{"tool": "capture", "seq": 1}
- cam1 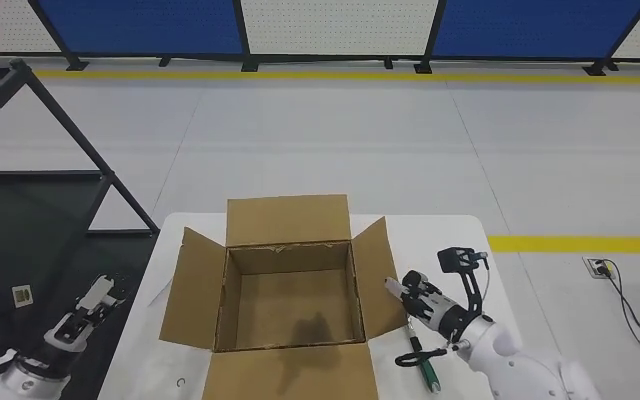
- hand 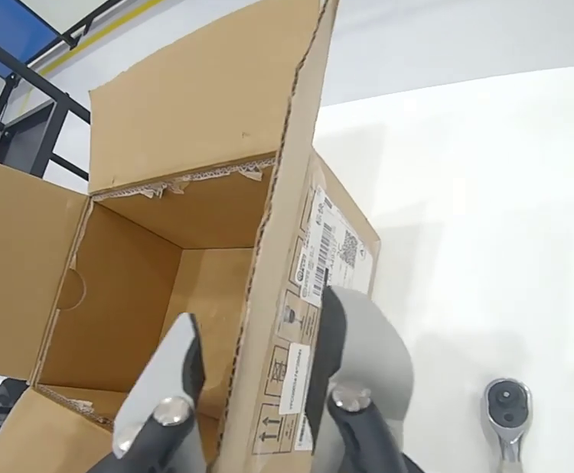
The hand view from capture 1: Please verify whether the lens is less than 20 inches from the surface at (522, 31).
No.
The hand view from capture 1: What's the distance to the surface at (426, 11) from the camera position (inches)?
56.1
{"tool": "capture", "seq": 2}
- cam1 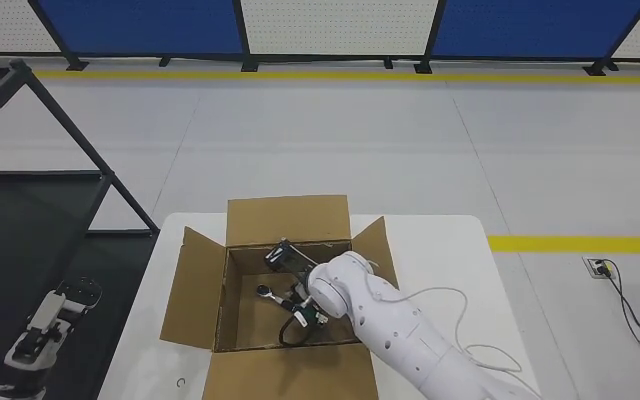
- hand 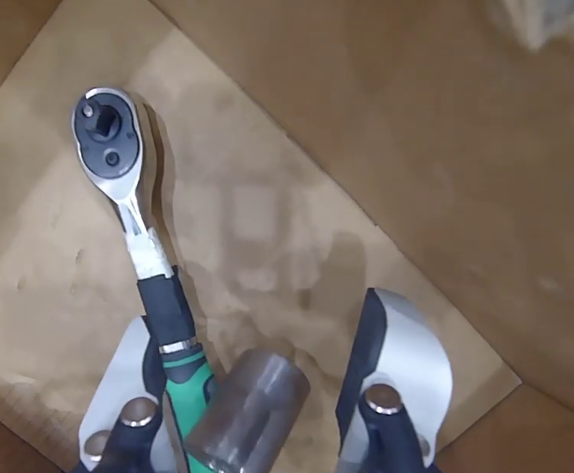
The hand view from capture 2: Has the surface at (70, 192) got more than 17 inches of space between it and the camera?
No.
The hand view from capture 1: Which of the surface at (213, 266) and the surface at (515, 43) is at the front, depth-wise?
surface at (213, 266)
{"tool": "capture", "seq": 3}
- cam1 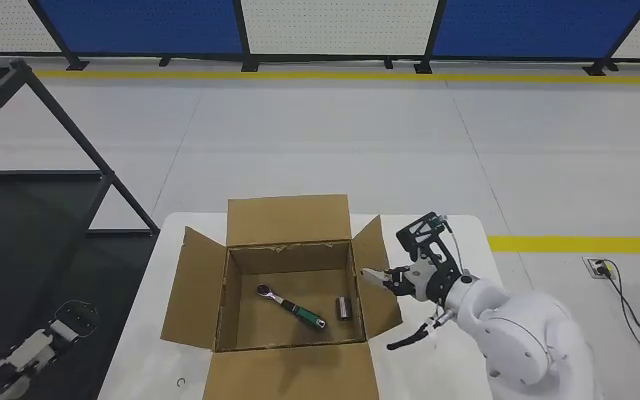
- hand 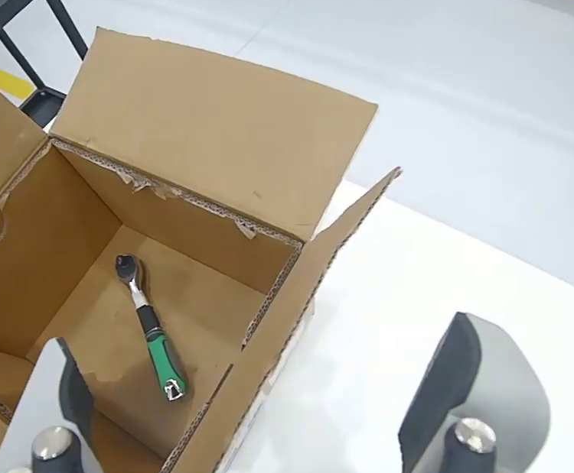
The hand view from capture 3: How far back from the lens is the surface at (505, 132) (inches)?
53.6
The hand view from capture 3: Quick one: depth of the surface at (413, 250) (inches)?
17.4
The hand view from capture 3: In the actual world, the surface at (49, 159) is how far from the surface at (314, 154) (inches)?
11.2
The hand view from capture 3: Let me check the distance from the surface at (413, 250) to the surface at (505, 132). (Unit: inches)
46.3
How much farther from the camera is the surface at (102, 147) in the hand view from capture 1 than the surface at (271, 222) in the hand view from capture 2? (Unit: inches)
9.4
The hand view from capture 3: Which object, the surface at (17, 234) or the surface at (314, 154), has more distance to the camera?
surface at (17, 234)
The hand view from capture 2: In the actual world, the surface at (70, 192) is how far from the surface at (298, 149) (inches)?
4.3
